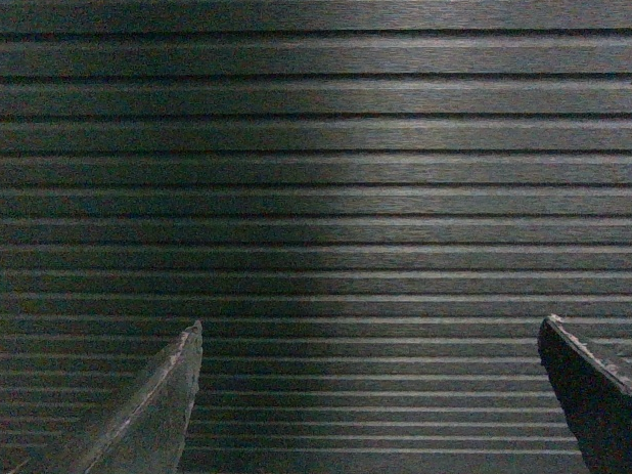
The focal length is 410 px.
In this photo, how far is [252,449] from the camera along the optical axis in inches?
16.85

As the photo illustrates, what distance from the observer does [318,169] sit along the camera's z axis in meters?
0.28

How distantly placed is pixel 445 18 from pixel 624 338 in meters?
0.30

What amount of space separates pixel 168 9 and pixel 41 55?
3.29 inches

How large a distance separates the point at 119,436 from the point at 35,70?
0.27 metres

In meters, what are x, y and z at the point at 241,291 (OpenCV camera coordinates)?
(-0.058, 0.043, 0.332)

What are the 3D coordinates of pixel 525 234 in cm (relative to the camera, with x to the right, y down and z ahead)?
(15.1, -0.1, 29.6)

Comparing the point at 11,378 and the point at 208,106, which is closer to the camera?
the point at 208,106

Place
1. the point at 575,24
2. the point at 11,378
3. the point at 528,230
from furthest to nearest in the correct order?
the point at 11,378 > the point at 528,230 > the point at 575,24

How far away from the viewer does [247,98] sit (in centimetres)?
25.6

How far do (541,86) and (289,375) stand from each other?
298mm

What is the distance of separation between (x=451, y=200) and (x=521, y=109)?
70mm

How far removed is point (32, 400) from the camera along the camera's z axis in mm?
409

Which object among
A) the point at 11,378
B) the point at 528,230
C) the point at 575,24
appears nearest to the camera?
the point at 575,24

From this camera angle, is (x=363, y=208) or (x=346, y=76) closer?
(x=346, y=76)

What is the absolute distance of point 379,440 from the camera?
418 mm

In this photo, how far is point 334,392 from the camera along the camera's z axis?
386 millimetres

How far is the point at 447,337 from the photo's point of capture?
34.8 cm

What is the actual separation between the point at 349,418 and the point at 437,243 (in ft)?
0.68

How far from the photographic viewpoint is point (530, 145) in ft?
0.86

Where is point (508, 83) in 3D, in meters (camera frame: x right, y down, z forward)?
(0.115, -0.091, 0.246)

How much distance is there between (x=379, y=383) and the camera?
37.8 cm

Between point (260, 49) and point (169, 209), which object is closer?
point (260, 49)
